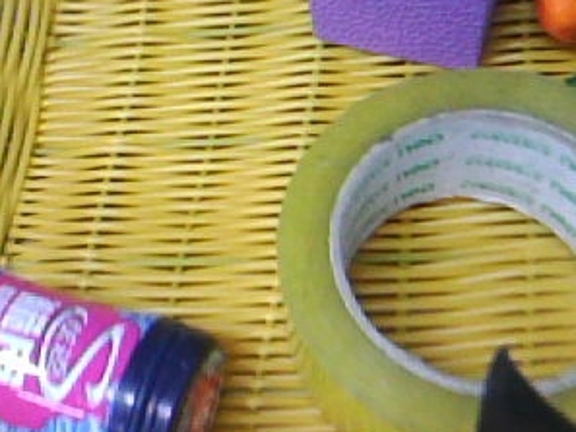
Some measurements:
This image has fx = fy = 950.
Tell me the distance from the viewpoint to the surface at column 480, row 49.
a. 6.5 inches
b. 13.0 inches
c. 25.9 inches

b. 13.0 inches

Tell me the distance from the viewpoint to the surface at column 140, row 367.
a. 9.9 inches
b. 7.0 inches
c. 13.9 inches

a. 9.9 inches

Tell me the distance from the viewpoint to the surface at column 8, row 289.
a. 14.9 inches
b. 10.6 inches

b. 10.6 inches

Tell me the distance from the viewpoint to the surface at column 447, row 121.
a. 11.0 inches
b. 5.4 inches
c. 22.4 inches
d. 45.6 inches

a. 11.0 inches

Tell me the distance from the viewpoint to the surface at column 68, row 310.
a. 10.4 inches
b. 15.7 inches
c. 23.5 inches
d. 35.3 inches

a. 10.4 inches

